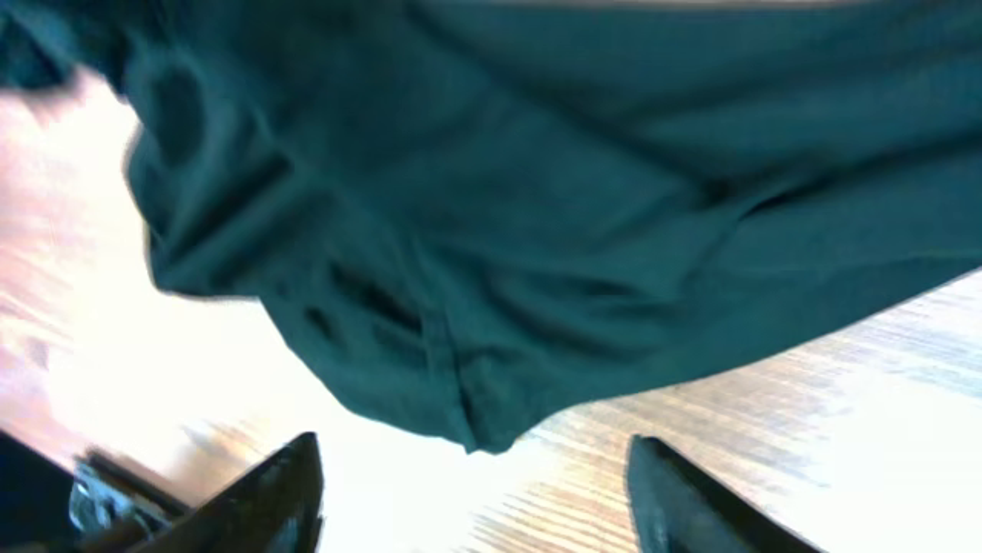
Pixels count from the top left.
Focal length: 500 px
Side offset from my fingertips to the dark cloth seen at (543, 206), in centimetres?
3.1cm right, roughly.

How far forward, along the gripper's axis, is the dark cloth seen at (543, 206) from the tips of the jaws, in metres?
Roughly 0.196m.

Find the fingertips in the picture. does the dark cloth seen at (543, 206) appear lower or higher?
In the picture, the dark cloth seen at (543, 206) appears higher than the fingertips.

